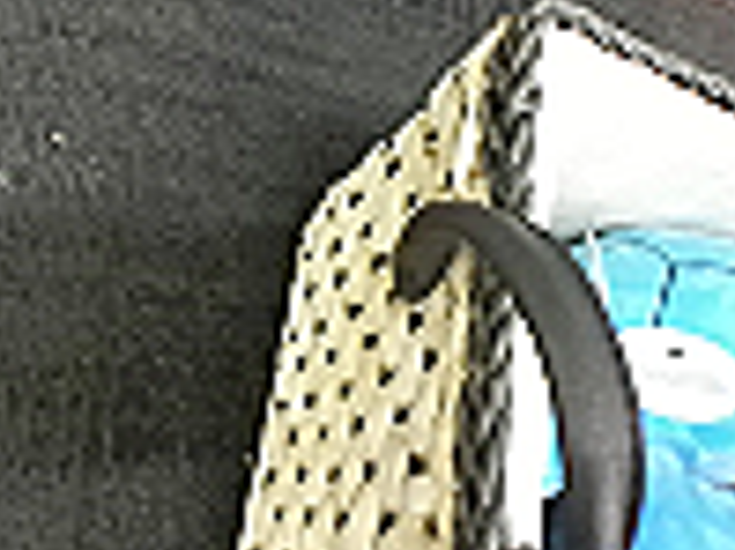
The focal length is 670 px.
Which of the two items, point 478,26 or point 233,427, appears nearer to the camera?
point 233,427

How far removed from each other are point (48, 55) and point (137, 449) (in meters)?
0.180

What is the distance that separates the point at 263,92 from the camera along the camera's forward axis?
0.354 m

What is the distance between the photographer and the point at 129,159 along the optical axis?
319mm

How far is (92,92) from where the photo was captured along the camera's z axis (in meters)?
0.319

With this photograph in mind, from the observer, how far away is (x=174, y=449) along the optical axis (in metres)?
0.300

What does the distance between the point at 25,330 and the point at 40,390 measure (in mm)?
25

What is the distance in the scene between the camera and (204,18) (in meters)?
0.349

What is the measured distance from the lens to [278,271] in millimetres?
336

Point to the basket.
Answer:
(374, 412)

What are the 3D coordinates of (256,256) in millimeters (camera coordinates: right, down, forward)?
(-54, -9, 333)

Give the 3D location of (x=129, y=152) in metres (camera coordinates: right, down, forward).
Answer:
(-0.109, -0.056, 0.320)

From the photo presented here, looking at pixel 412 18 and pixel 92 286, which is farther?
pixel 412 18

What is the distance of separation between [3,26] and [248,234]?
0.137m

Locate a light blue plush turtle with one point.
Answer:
[709,353]

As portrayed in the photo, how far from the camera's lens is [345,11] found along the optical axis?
385mm

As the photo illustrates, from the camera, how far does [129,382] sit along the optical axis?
29.9 centimetres

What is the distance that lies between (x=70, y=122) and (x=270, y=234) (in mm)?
100
